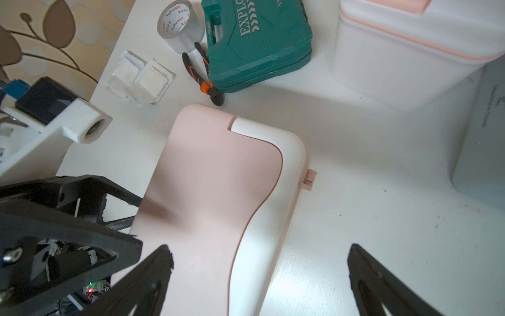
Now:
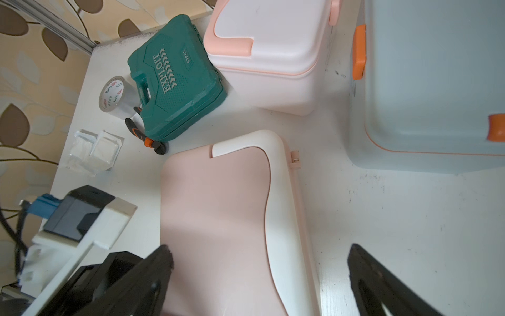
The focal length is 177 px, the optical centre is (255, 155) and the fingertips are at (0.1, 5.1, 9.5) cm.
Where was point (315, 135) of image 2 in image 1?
[412, 139]
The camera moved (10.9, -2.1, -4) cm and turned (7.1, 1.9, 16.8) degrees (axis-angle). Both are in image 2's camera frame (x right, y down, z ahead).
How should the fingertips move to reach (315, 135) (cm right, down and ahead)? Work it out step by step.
Same point in image 1: (412, 139)
Lens distortion: small
Corrected for the turn = (412, 139) rotated by (-7.1, -1.9, -16.8) degrees = (392, 119)
Disparity in x = 392 - 315 = 77 px
Pixels from centre = 392 - 255 = 137 px
Depth = (focal length * move right - pixels from centre * move ahead) / disparity = (177 * 10.9 - 137 * (-4)) / 77 = (1929.3 - (-548)) / 77 = 2477.3 / 77 = 32.2 cm
Right of the camera ≈ 10.8 cm
Down from the camera ≈ -3.4 cm
From the fingertips = (right, down, depth) - fingertips = (10.8, -3.4, 32.2) - (0.1, 5.1, 9.5) = (10.7, -8.5, 22.7) cm
Between the fingers? no
